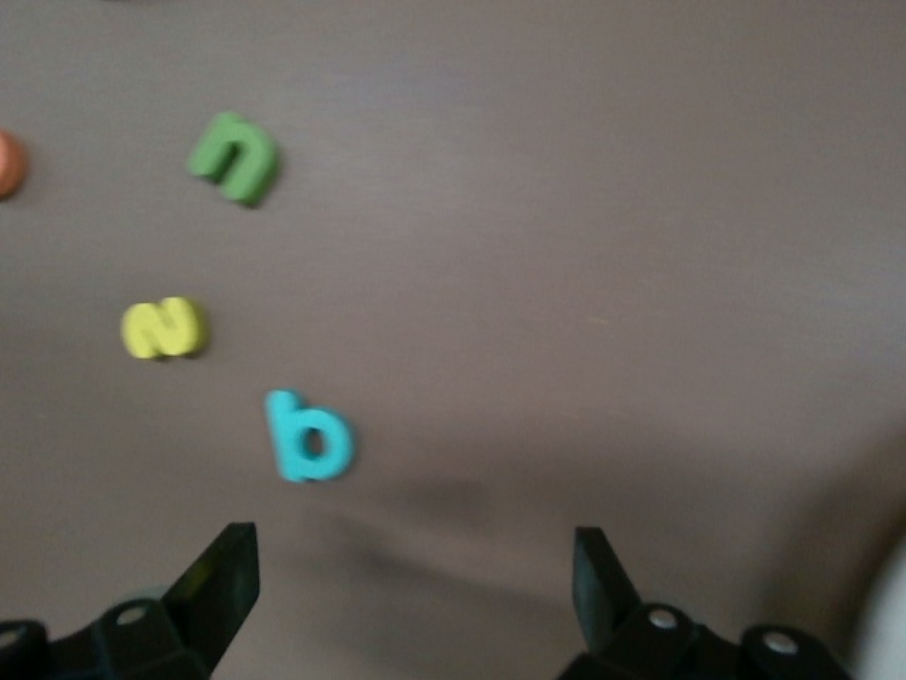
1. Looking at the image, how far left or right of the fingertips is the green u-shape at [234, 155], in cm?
6.6 cm to the left
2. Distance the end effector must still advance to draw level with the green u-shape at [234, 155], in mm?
40 mm
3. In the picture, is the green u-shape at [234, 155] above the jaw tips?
yes
